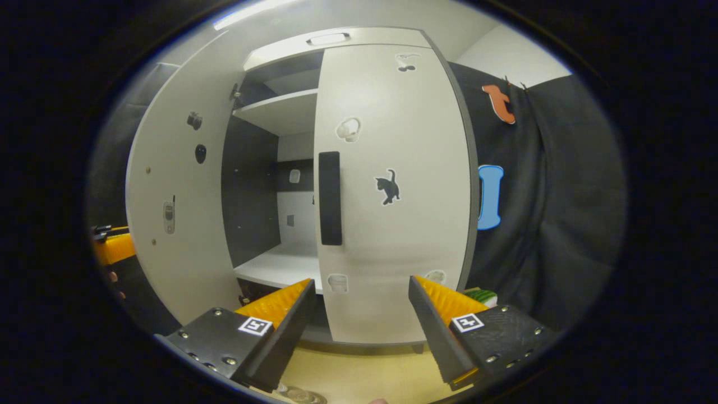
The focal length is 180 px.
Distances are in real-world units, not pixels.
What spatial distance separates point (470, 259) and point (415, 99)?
326mm

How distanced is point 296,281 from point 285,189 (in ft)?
1.239

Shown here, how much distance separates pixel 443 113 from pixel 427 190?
0.154 metres

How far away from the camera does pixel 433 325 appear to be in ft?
0.251

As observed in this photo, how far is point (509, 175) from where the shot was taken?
0.572 m

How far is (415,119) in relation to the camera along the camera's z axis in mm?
246

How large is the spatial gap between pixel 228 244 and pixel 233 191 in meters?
0.145

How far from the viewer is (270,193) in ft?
1.729

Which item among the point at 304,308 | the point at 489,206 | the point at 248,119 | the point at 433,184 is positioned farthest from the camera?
the point at 489,206

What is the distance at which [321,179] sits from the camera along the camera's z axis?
23.6cm

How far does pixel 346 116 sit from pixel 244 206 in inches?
14.10

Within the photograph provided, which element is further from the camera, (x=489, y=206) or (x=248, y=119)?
(x=489, y=206)

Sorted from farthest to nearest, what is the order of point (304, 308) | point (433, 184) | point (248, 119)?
1. point (248, 119)
2. point (433, 184)
3. point (304, 308)

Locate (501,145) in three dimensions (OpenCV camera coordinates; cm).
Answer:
(61.8, -30.5, 55.9)

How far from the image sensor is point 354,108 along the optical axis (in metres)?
0.254

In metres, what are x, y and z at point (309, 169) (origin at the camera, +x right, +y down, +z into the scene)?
(-0.172, -0.140, 0.576)

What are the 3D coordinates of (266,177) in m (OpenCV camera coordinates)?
(-0.297, -0.104, 0.508)

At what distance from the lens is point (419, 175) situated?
0.256 meters

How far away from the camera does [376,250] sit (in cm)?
27.7

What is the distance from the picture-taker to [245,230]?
15.76 inches

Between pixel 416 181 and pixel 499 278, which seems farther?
pixel 499 278

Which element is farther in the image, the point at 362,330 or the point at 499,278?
the point at 499,278

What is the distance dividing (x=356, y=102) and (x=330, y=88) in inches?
2.53
